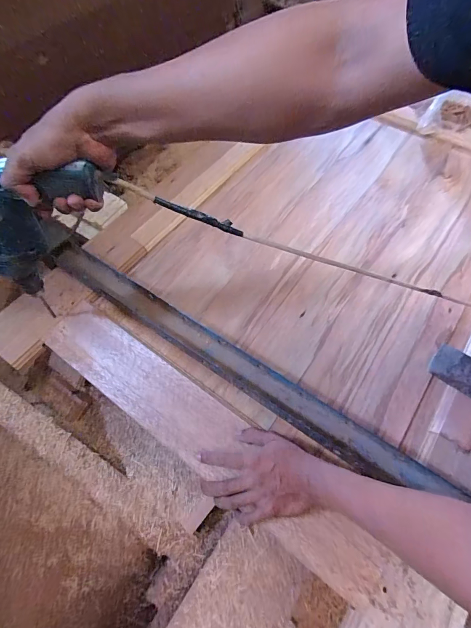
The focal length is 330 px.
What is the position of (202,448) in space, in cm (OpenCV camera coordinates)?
(-4.9, 20.2, 49.1)

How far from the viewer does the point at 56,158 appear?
0.323 m

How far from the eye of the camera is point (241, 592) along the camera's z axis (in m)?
0.506

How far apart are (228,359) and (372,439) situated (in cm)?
24.8

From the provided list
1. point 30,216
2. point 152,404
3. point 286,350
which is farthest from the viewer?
point 286,350

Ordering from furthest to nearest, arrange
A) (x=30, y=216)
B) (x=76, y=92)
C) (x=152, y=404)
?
(x=152, y=404)
(x=30, y=216)
(x=76, y=92)

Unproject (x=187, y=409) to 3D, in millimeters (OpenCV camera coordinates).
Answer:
(-77, 153, 524)

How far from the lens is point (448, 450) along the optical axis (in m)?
0.504

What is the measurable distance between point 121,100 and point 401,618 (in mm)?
652

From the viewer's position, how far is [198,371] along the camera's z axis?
1.879 ft

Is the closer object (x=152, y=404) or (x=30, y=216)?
(x=30, y=216)

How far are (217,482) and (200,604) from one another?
0.210 m

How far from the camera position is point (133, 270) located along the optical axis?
0.667 m

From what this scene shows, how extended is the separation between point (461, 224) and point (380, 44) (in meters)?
0.680

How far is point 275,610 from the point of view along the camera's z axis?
1.641 ft

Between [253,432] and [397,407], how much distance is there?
24.7 centimetres

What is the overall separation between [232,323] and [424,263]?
0.422m

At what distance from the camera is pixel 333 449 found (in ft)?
1.637

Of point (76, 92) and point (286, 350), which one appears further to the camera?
point (286, 350)

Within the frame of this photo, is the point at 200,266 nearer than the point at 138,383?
No

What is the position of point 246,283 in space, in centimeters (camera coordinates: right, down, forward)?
(2.1, -5.9, 66.3)

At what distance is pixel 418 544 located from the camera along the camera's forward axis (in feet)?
1.000

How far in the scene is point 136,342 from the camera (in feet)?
1.899
